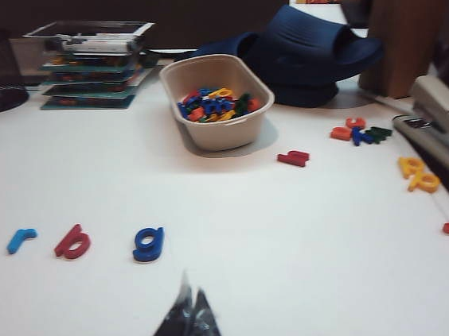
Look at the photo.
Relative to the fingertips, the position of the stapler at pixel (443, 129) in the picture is higher.
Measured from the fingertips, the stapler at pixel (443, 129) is 38.7 cm away.
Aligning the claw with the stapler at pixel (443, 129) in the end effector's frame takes 23.6 cm to the right and 9.7 cm down.
